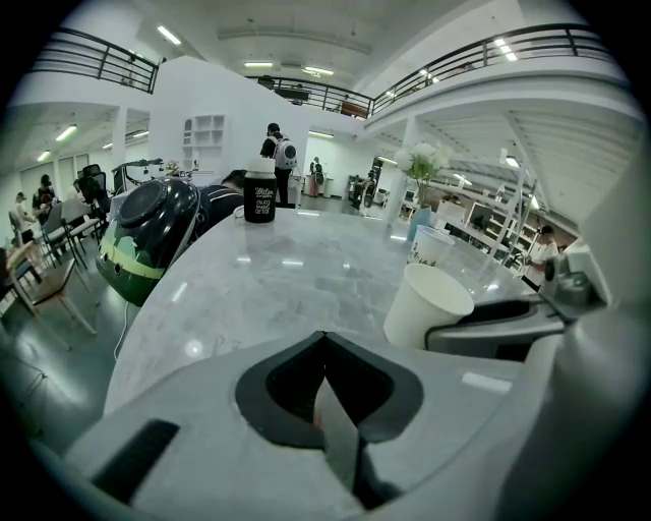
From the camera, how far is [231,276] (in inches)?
7.50

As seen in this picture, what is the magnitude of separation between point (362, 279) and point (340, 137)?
18.314ft

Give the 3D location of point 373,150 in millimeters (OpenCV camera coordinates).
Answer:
(1659, -3658, 4569)

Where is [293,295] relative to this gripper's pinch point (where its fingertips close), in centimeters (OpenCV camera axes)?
(-4.8, -0.4, 7.4)

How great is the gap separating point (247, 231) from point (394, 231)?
467 millimetres

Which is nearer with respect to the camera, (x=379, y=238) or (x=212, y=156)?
(x=379, y=238)

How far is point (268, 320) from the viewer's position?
5.78 inches

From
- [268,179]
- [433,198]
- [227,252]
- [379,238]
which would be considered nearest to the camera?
[227,252]

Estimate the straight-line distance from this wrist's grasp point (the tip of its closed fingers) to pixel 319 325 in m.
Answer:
0.05

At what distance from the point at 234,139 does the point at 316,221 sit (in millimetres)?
3395

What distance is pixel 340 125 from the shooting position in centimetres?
364.4

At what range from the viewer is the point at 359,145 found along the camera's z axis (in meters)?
4.43

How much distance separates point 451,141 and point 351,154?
3.02 metres

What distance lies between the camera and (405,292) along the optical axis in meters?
0.12

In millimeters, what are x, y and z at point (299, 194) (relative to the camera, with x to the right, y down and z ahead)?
(-564, -1322, 3168)

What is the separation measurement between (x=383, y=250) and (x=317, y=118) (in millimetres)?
4893

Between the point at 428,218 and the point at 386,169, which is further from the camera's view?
the point at 386,169

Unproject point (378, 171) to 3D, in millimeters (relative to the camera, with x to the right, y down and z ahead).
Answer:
(1764, -2807, 4582)

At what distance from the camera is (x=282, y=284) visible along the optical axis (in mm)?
198

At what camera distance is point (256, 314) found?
149 mm

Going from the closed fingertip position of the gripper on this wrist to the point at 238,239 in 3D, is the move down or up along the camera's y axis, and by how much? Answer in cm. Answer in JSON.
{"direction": "up", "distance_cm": 8.6}

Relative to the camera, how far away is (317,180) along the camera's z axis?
4765mm

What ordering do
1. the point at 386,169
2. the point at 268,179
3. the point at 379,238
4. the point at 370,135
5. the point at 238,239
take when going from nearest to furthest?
the point at 238,239
the point at 268,179
the point at 379,238
the point at 370,135
the point at 386,169

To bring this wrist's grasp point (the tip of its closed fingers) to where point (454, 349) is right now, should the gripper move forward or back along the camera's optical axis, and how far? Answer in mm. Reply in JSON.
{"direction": "back", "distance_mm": 32}

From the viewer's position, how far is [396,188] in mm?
2647

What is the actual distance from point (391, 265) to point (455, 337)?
224 millimetres
